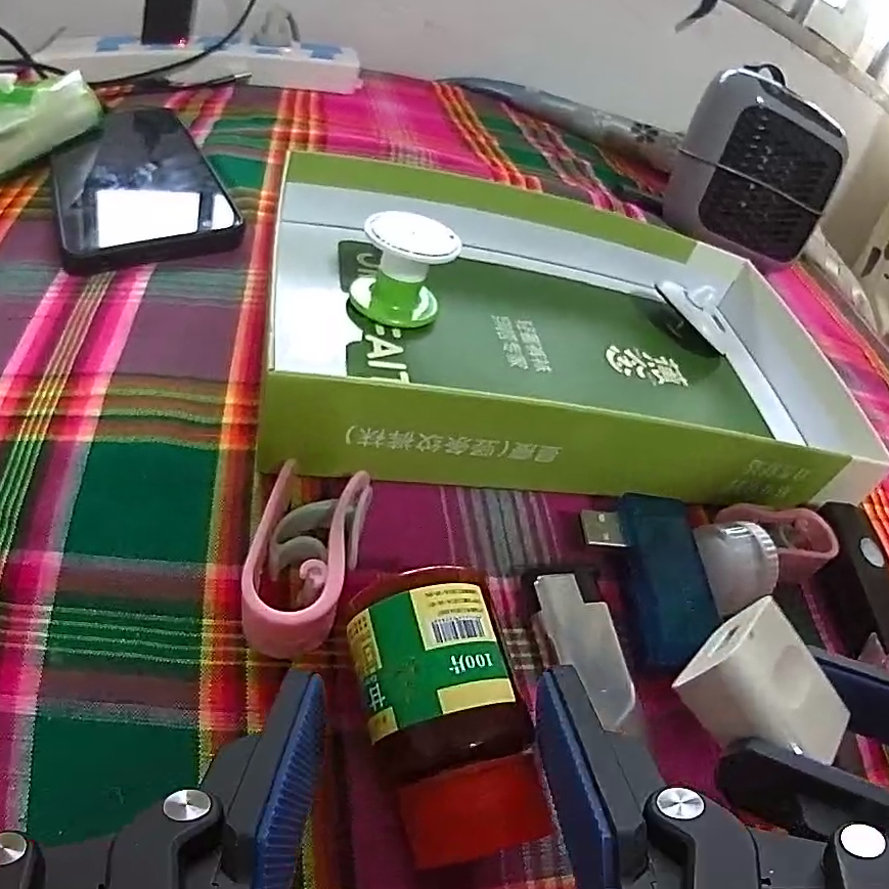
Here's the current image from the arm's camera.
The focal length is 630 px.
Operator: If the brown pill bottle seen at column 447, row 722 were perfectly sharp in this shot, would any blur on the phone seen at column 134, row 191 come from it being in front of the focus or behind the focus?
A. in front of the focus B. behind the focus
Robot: B
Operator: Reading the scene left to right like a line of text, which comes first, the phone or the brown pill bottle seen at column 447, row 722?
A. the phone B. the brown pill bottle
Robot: A
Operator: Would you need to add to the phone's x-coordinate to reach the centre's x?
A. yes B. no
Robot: A
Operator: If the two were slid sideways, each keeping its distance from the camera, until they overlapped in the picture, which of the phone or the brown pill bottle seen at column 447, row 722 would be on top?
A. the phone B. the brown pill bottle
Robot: B
